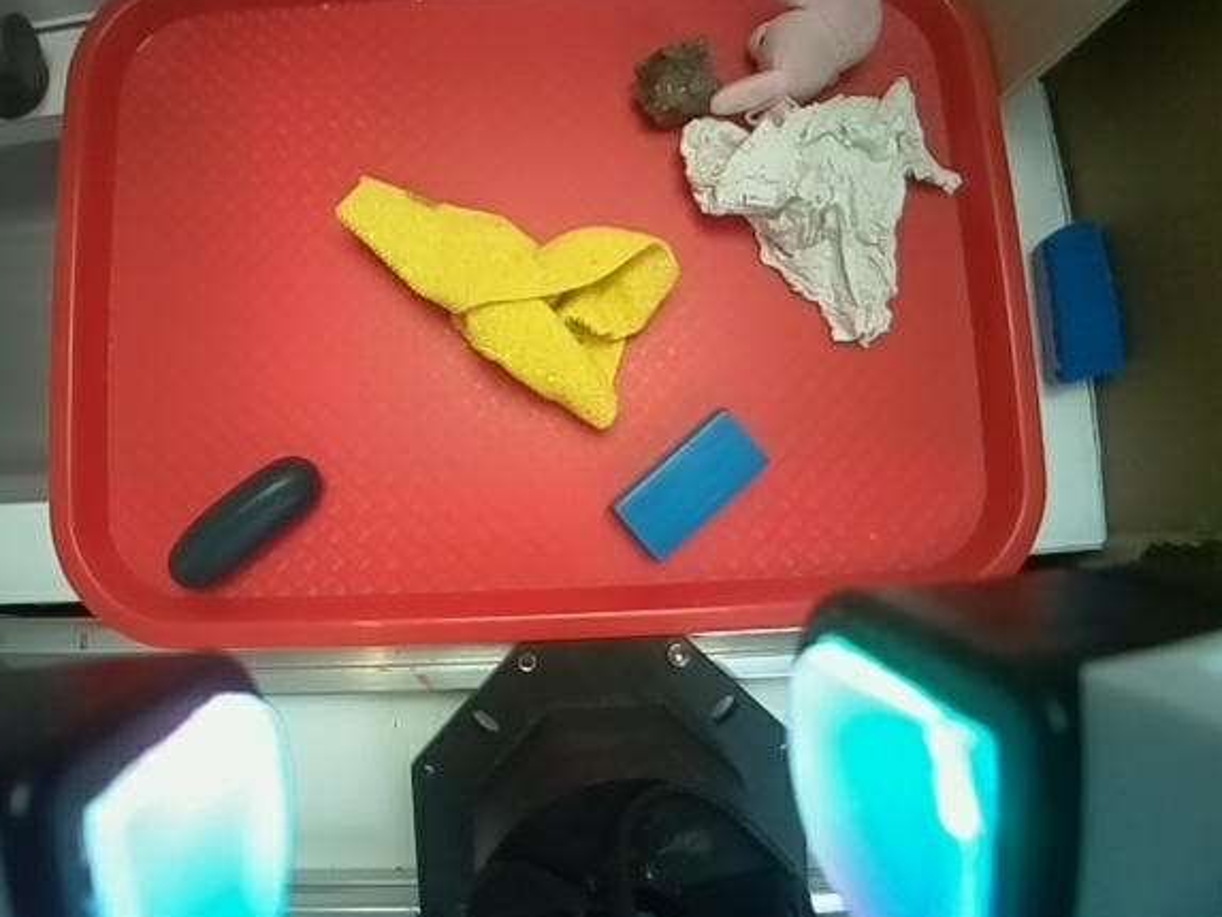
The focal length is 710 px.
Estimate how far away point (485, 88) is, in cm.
30.5
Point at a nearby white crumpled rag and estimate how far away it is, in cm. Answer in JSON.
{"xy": [819, 190], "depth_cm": 28.4}
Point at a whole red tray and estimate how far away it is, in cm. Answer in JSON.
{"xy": [284, 182], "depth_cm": 30.1}
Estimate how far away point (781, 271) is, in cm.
29.9
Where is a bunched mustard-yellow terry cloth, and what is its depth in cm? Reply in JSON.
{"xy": [515, 291], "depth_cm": 28.2}
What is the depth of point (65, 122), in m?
0.291
